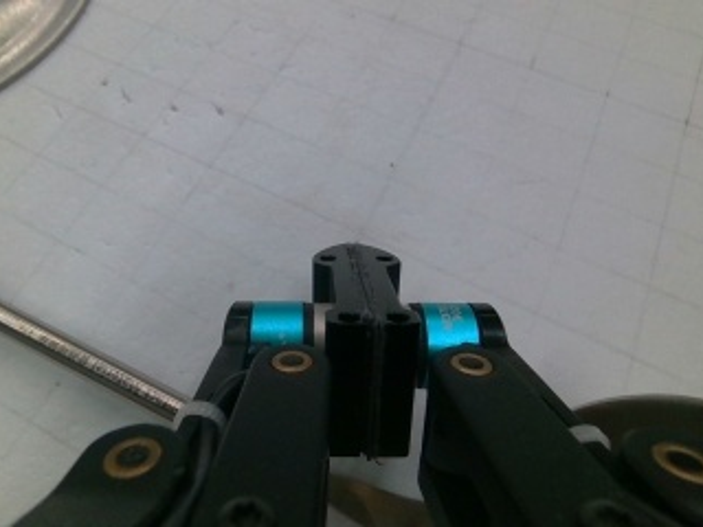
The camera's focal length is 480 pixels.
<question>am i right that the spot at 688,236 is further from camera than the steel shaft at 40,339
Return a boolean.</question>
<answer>true</answer>
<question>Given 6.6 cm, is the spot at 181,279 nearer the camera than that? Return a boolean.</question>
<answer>false</answer>
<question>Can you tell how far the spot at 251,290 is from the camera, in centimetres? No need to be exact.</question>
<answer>Around 12 cm.</answer>
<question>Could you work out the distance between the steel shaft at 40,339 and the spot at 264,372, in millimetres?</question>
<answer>Roughly 74 mm in a straight line.</answer>
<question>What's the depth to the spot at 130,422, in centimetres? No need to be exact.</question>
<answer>Its depth is about 10 cm.</answer>
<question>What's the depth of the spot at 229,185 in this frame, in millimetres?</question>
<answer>Somewhere near 131 mm.</answer>
